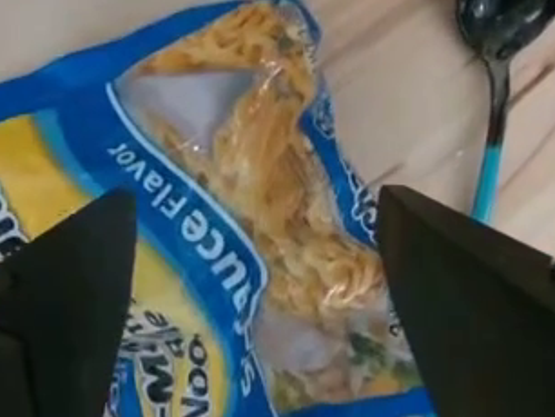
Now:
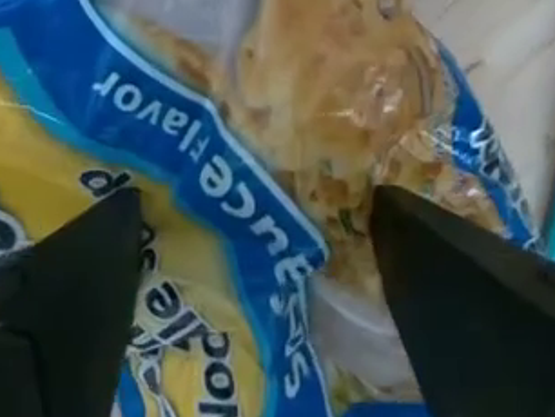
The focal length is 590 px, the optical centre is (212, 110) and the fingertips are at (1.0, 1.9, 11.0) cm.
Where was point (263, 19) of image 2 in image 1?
[234, 119]
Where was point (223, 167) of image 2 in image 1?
[201, 218]
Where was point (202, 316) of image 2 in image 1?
[185, 333]
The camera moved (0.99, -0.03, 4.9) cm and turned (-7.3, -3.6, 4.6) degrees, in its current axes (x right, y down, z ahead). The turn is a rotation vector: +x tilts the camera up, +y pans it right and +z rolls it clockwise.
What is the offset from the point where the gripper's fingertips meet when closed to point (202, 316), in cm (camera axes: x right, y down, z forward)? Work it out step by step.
Same point in image 1: (185, 333)
Lens distortion: small
Without the rotation = (185, 333) rotated by (7.3, 3.6, -4.6) degrees = (237, 251)
Shift in y = 251 − 316 = -65 px
Pixels from centre = 251 − 110 = 141 px
Depth = (focal length × move down − pixels from centre × move ahead) ÷ shift = (590 × (-0.03) − 141 × 4.9) ÷ (-65) = (-17.7 − 690.9) ÷ (-65) = -708.6 ÷ (-65) = 10.9 cm
Right of the camera = (x − centre x) × depth ÷ focal length = (202 − 212) × 10.9 ÷ 590 = -0.2 cm
Down from the camera = (y − centre y) × depth ÷ focal length = (316 − 110) × 10.9 ÷ 590 = 3.8 cm
From the fingertips = (right, down, depth) − fingertips = (-0.2, 3.8, 10.9) − (1.0, 1.9, 11.0) = (-1.2, 1.9, -0.1) cm
Between the fingers? maybe
